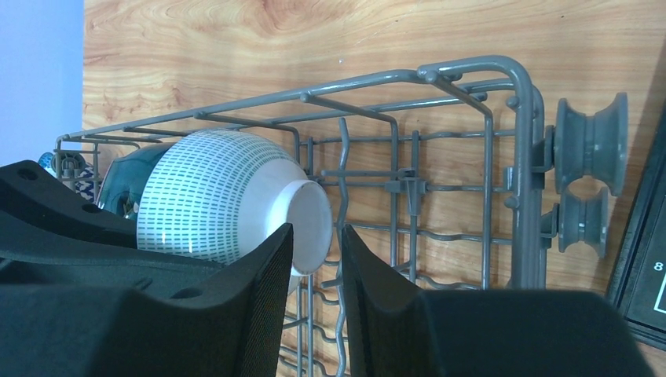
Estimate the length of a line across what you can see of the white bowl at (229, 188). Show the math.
Actual span ≈ 8.9 cm
Edge pixels: (147, 182), (332, 215)
Span in the image = sqrt((332 - 147)^2 + (215 - 182)^2) = 188 px
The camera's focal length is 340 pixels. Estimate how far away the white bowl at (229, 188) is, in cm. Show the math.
Distance = focal length * actual span / span in the image = 340 * 8.9 / 188 = 16.1 cm
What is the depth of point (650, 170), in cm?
13.8
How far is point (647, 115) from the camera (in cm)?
15.1
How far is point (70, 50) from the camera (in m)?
0.567
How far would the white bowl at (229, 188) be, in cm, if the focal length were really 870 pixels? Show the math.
Distance = focal length * actual span / span in the image = 870 * 8.9 / 188 = 41.2 cm
